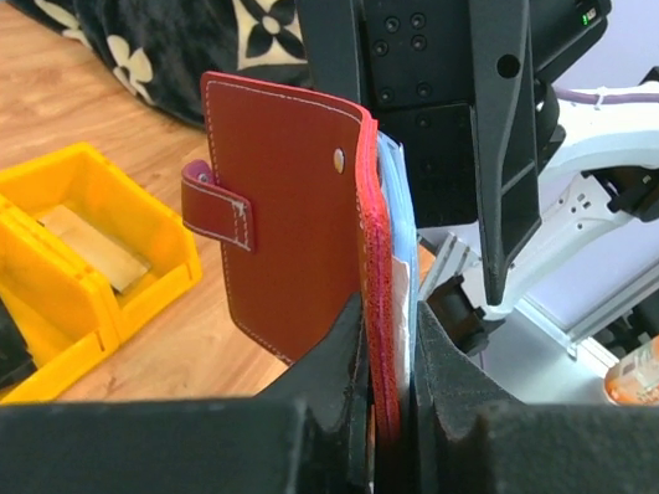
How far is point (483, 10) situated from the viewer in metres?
0.175

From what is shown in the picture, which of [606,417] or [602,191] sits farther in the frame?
[602,191]

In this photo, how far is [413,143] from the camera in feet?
0.681

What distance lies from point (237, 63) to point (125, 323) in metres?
0.364

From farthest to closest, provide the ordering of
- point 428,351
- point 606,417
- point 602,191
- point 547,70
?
point 602,191 → point 547,70 → point 428,351 → point 606,417

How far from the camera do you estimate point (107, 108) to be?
747 millimetres

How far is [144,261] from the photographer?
61.2cm

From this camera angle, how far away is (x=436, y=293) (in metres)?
0.637

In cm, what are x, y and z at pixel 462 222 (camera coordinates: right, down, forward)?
(5.6, -1.0, 21.9)

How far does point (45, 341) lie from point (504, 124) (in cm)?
48.0

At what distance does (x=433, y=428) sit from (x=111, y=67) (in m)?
0.835

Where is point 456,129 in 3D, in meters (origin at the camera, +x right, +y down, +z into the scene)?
(0.049, -0.045, 0.203)

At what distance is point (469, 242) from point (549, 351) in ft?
0.766

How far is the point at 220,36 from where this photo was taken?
0.687 metres

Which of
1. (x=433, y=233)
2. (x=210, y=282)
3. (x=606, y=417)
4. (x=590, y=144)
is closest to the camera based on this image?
(x=606, y=417)

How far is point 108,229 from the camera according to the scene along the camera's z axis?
61.5cm

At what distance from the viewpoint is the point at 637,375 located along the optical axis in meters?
0.831

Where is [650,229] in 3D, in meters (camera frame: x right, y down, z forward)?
(0.512, -0.028, 0.793)

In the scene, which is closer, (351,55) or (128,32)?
(351,55)

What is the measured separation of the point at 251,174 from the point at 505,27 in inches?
3.87

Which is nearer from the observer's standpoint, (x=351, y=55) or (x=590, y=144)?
(x=351, y=55)

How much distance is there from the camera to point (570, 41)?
0.253m

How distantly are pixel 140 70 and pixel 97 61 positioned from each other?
0.082m
